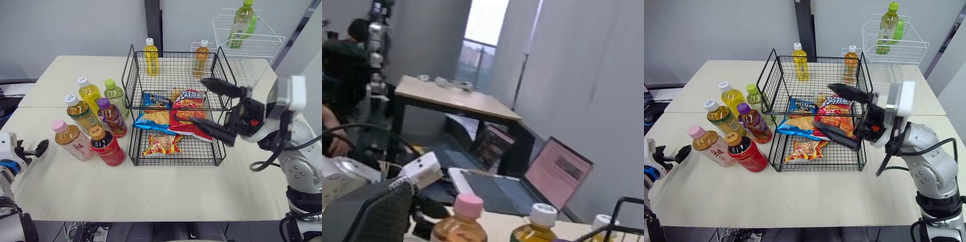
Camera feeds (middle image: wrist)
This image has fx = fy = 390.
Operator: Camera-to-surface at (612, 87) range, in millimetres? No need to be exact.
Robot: 1252
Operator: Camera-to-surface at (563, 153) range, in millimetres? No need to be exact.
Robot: 1235
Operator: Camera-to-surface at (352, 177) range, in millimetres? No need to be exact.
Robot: 471
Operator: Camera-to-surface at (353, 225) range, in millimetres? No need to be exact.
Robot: 70
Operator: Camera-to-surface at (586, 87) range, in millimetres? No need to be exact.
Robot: 1414
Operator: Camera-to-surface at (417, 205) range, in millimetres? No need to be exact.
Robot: 536
